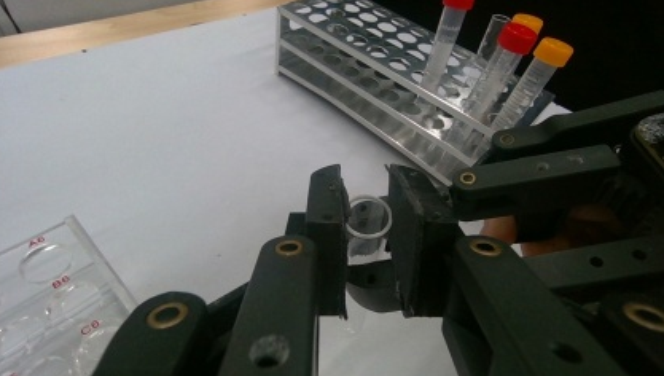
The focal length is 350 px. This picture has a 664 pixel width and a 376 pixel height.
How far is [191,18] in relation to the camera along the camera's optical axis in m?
0.463

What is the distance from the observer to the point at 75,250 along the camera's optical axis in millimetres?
141

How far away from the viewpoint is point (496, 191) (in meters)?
0.113

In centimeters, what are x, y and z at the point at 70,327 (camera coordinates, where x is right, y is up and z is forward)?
(-9.5, -5.1, 12.3)

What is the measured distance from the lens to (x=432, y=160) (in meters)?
0.301

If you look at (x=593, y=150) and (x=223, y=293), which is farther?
(x=223, y=293)

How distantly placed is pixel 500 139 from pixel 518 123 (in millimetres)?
159

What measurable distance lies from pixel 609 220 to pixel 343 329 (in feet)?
0.482

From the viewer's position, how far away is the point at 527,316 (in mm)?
54

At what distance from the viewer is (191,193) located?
10.10 inches

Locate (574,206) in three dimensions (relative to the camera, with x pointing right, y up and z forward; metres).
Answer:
(0.083, -0.006, 0.118)

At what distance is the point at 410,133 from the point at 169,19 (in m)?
0.361

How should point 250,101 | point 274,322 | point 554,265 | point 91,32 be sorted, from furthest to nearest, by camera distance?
point 91,32 → point 250,101 → point 554,265 → point 274,322

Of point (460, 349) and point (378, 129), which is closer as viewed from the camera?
point (460, 349)

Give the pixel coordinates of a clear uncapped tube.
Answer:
[368, 220]

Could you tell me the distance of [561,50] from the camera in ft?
0.739

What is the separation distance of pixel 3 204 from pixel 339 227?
0.262 m

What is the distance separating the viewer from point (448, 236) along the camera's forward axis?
0.079 metres
